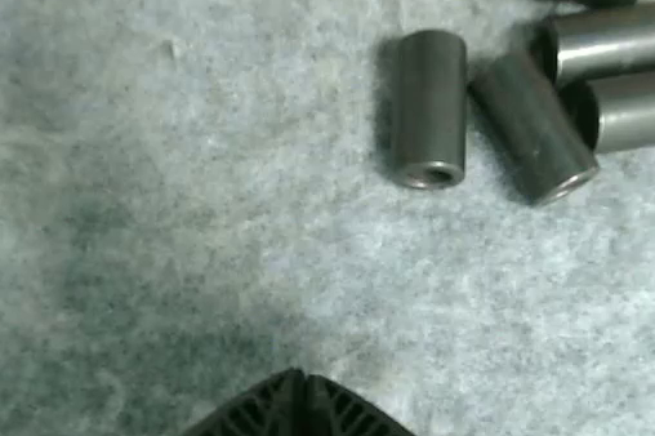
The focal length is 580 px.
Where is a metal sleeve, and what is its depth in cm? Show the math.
Pixel: (431, 57)
Endpoints: (429, 30), (429, 188)
Size in pixels = 188 - 30 = 158 px
True size: about 3.7 cm
Depth = focal length * true size / size in pixels = 580 * 3.7 / 158 = 13.6 cm
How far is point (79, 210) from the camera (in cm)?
13.9
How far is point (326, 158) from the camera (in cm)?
14.3
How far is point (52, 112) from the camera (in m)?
0.144
